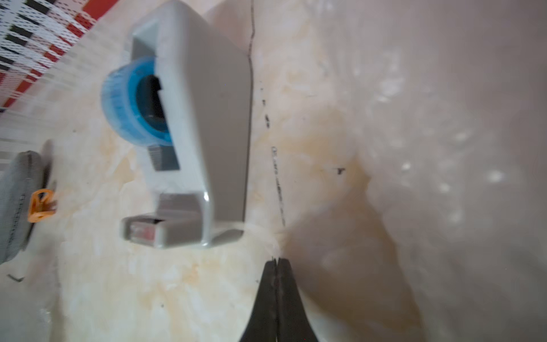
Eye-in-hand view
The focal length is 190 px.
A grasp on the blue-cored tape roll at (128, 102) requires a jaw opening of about 2.4 cm.
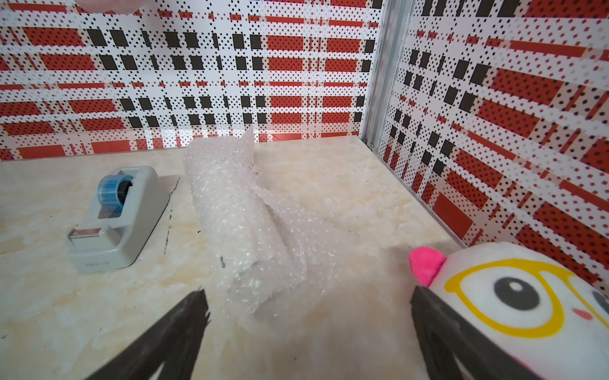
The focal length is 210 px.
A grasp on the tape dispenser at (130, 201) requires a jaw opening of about 7.2 cm.
